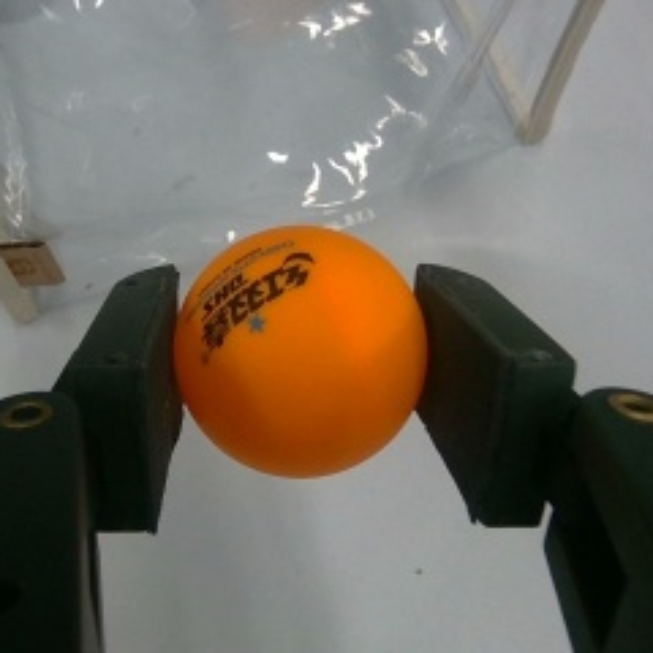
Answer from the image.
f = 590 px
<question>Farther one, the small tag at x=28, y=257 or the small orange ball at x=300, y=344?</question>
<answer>The small tag is further away.</answer>
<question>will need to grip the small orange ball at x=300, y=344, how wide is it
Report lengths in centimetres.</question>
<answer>Something like 4.0 centimetres.</answer>
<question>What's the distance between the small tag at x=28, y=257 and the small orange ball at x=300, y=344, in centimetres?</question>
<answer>Straight line: 16.1 centimetres.</answer>
